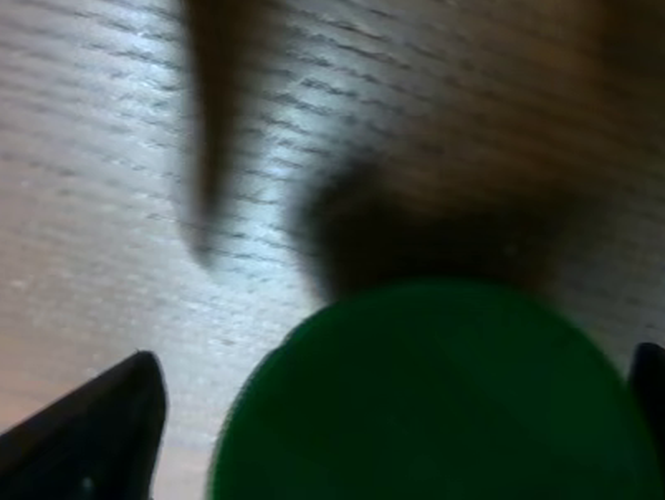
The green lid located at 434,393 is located 0.02 meters from the end effector's fingertips.
